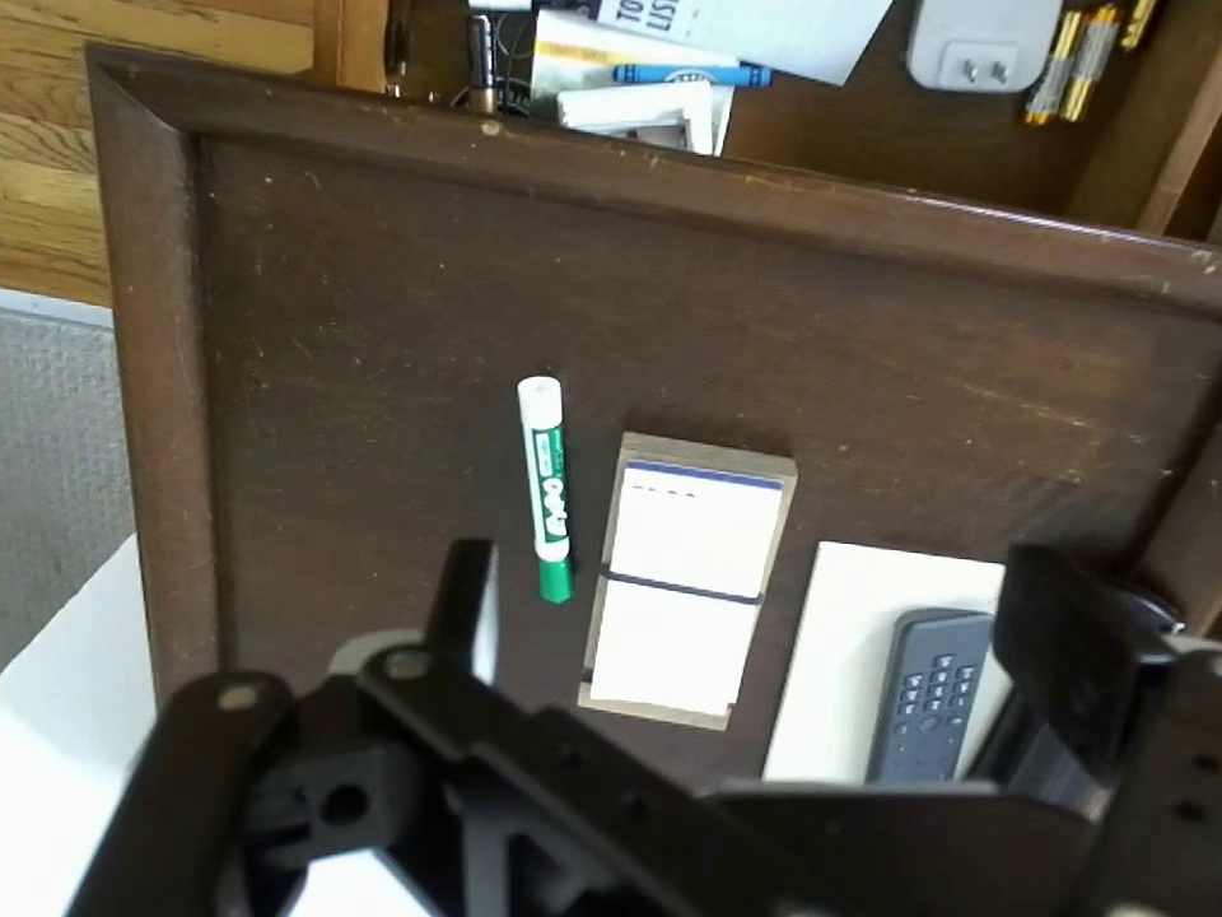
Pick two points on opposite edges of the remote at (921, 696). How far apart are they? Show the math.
True size ≈ 4.5 cm
Edges: (886, 689), (972, 707)
Size in pixels = √((972 − 886)² + (707 − 689)²) = 88 px
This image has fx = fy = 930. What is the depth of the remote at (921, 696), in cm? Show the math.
Depth = focal length × true size ÷ size in pixels = 930 × 4.5 ÷ 88 = 47.6 cm
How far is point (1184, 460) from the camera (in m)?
0.404
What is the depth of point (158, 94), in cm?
36.2
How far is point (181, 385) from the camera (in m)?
0.429
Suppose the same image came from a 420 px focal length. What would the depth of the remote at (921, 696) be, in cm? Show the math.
Depth = focal length × true size ÷ size in pixels = 420 × 4.5 ÷ 88 = 21.5 cm
